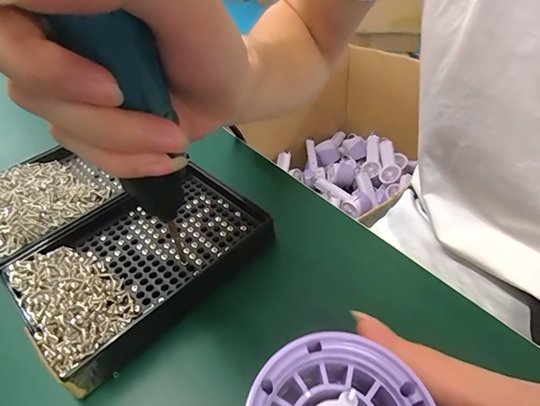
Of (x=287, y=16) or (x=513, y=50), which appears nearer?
(x=513, y=50)

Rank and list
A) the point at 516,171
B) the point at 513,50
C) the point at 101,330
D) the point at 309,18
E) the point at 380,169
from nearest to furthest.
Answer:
the point at 101,330, the point at 513,50, the point at 516,171, the point at 309,18, the point at 380,169

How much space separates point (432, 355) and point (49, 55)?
0.16 meters

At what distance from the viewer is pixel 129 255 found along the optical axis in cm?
22.9

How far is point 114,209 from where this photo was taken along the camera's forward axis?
0.25 m

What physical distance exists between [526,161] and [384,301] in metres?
0.12

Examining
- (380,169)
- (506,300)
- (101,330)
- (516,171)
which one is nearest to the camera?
(101,330)

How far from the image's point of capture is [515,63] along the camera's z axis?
211 mm

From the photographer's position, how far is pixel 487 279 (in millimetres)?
284

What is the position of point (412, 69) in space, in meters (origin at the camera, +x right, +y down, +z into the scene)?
(0.454, -0.424, 1.216)

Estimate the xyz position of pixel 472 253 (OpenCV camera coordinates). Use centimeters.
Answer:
(14.6, 3.7, 27.4)

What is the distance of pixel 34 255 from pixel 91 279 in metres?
0.04

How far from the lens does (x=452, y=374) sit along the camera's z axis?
13.3 centimetres

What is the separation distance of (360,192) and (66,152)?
0.84m

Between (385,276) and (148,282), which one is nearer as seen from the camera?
(148,282)

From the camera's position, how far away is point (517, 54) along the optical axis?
0.21 m

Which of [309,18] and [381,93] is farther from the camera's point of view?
[381,93]

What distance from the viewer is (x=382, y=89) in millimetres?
1225

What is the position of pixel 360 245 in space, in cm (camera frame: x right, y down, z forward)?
(6.6, 3.1, 28.0)

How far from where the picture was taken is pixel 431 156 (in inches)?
11.26

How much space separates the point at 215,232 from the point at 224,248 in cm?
1.5

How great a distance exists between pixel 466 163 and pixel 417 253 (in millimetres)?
101

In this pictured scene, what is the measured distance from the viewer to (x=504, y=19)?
20.3 cm
